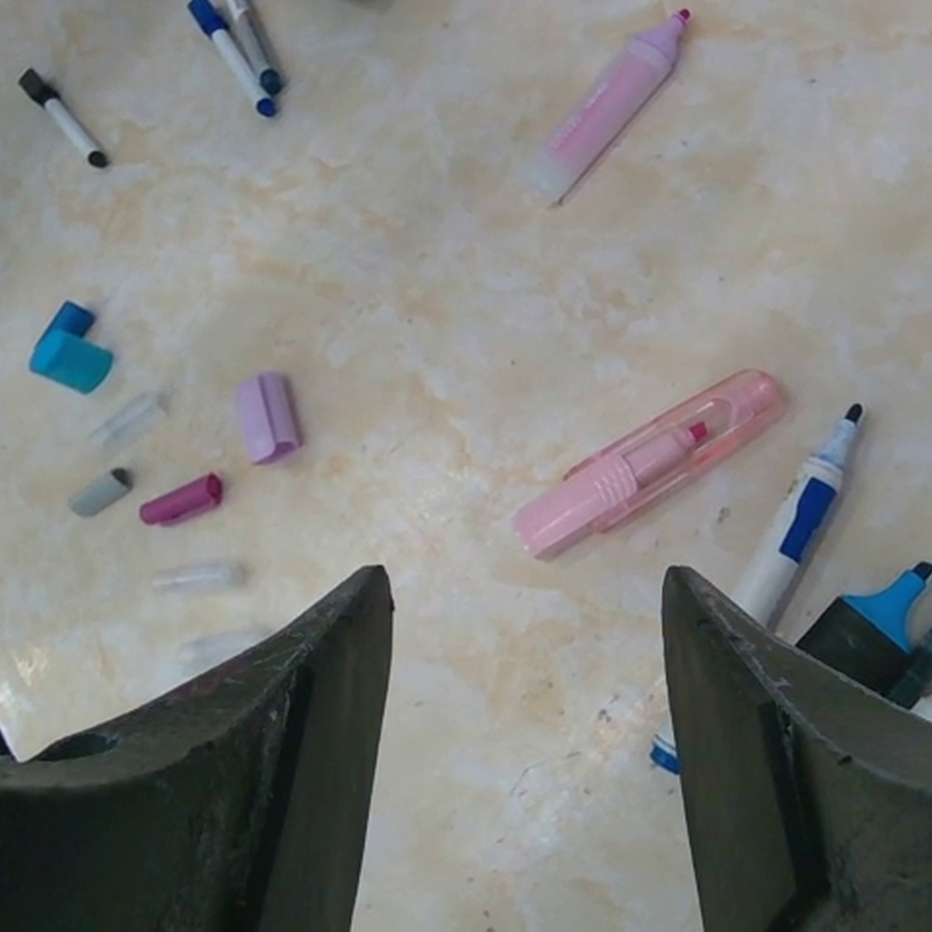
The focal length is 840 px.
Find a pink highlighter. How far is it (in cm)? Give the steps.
Location: (696, 435)
Opposite edges: (523, 539), (778, 387)
Apparent span = sqrt((778 - 523)**2 + (539 - 387)**2) = 297 px
Physical span ~ 10.8 cm
Depth = focal length * physical span / apparent span = 840 * 10.8 / 297 = 30.5 cm
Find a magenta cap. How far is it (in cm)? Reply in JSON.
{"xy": [191, 499], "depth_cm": 38.0}
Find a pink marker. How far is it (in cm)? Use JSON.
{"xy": [632, 78], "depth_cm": 35.9}
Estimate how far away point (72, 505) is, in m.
0.405
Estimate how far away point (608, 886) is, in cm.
28.4
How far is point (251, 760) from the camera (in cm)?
7.6
